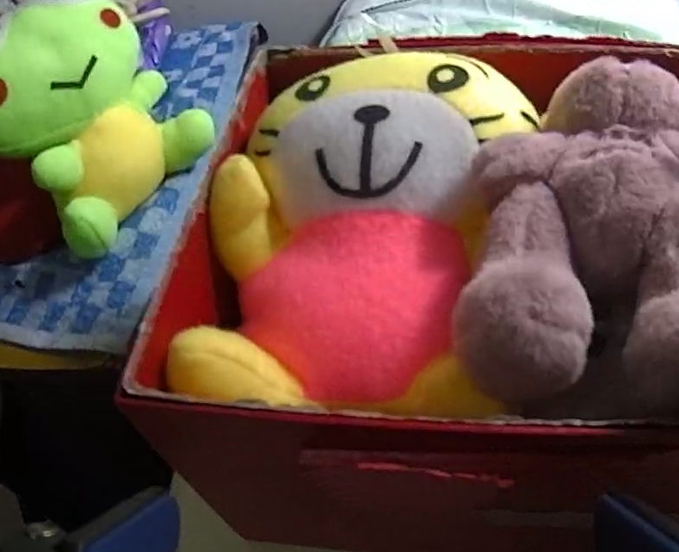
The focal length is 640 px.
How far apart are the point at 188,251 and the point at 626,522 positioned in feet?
0.550

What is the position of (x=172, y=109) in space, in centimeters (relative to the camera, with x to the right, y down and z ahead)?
(-14.5, -14.5, 53.0)

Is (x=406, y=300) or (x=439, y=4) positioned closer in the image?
(x=406, y=300)

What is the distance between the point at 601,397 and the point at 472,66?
14.4 cm

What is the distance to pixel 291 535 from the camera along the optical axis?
25.9 centimetres

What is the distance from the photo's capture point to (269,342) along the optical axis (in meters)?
0.222

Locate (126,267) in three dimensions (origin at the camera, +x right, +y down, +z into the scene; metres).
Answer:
(-0.148, -0.008, 0.431)

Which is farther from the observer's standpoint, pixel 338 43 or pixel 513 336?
pixel 338 43

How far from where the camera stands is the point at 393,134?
22.7cm

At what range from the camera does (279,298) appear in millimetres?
226

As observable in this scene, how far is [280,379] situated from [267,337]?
19 millimetres

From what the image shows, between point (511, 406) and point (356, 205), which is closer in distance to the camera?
point (511, 406)

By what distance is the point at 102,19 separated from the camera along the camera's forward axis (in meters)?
0.397

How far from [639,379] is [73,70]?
377 millimetres

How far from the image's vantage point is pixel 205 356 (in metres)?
0.198

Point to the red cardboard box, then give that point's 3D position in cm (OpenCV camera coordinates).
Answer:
[546, 480], at (5.9, 5.9, 17.2)

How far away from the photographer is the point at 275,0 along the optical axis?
2.291ft

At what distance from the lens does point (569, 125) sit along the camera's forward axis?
223mm
